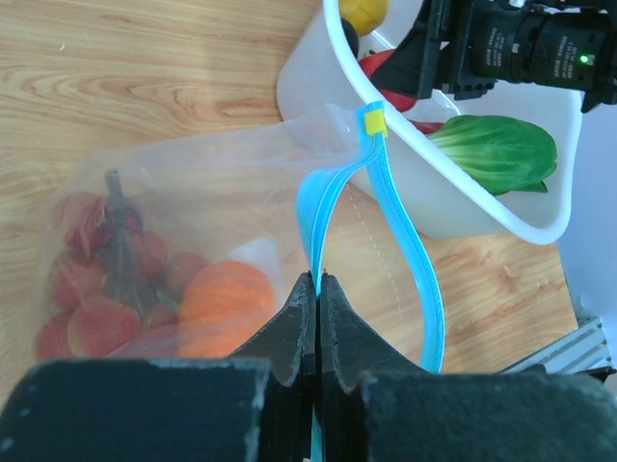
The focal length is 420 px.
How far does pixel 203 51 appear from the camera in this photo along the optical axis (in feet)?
1.365

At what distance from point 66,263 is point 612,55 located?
1.382 feet

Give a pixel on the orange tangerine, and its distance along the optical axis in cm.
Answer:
[226,303], 25.5 cm

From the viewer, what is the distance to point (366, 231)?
0.478 metres

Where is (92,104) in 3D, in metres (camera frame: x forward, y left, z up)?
(0.353, 0.180, 0.106)

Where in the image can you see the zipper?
(409, 252)

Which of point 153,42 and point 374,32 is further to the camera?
point 374,32

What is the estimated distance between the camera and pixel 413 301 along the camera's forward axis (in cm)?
49.1

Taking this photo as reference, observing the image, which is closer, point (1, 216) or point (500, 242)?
point (1, 216)

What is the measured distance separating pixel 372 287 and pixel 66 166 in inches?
12.43

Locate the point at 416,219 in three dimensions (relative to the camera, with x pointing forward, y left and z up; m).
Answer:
(0.465, -0.122, 0.012)

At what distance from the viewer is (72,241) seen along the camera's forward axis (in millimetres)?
310

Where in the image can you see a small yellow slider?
[374,121]

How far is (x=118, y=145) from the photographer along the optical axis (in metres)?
0.357

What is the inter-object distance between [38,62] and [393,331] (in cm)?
42.1

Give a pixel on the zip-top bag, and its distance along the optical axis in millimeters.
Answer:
(197, 177), 377 millimeters

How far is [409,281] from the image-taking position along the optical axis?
1.624ft

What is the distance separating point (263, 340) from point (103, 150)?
32.0 centimetres

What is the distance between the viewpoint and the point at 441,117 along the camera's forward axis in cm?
57.9

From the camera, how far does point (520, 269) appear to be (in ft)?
2.014
